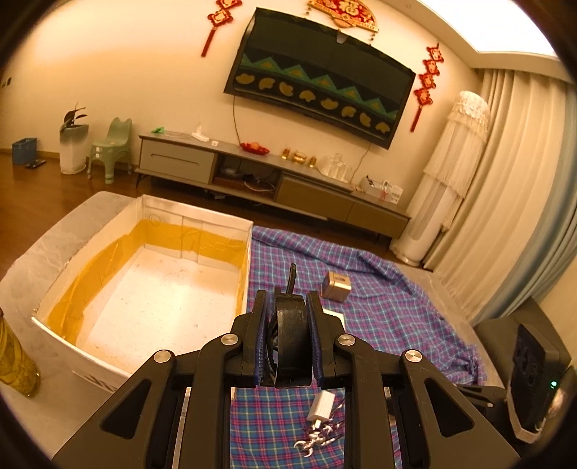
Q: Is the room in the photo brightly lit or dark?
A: The room is brightly lit.
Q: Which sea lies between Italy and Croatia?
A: The Adriatic Sea lies between Italy and Croatia.
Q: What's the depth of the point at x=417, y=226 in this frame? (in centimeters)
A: 173.6 cm
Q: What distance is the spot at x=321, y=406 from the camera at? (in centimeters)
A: 23.0 cm
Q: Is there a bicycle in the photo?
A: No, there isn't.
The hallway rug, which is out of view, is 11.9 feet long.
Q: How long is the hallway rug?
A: The hallway rug is 11.9 feet long.
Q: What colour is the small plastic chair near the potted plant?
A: The small chair is pale green.
